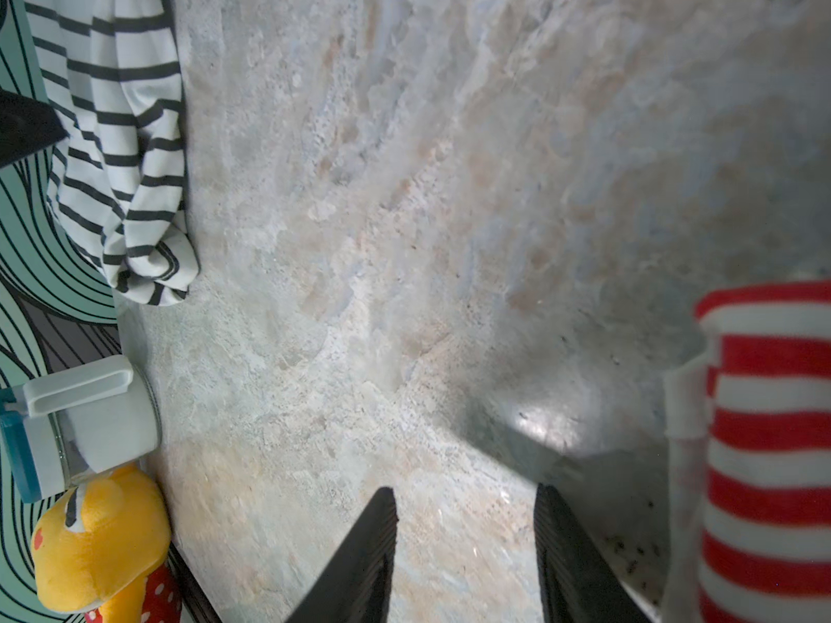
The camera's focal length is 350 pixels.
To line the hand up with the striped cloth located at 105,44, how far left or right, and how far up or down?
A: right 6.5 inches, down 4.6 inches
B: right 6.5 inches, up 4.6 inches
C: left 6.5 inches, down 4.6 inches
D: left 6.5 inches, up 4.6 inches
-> D
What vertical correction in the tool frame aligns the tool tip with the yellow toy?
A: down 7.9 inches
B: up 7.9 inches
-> A
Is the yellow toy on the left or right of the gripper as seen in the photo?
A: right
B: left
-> B
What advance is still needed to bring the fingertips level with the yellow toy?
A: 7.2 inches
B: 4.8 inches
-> B
